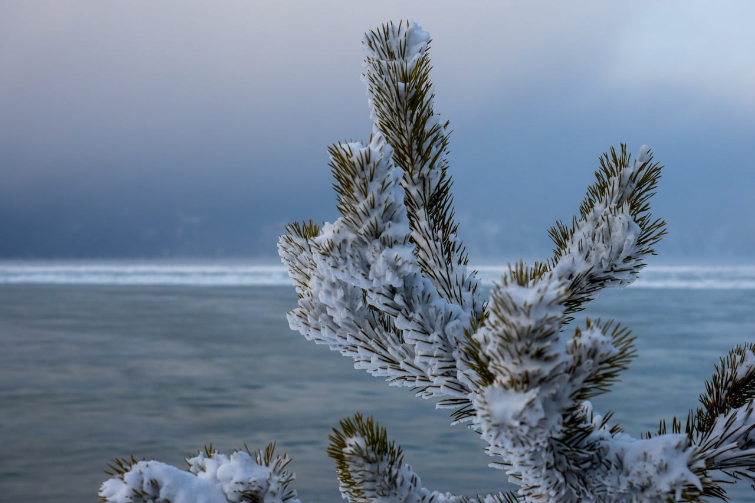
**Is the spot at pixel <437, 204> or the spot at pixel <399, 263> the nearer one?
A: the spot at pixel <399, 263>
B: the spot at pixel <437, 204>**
A

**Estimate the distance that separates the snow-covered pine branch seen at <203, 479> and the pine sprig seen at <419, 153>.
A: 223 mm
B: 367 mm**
B

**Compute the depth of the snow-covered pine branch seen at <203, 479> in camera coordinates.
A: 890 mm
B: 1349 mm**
A

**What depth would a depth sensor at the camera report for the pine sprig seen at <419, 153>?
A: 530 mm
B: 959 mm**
B

